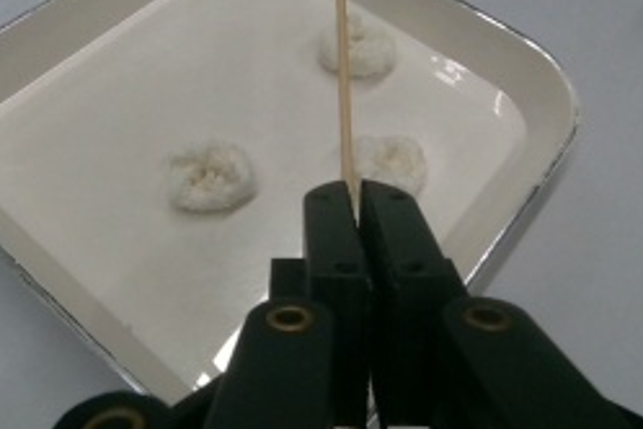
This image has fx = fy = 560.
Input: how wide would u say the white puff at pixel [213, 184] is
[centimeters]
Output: 2.3 cm
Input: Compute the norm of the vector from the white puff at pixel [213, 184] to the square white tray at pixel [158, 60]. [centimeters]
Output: 5.9 cm
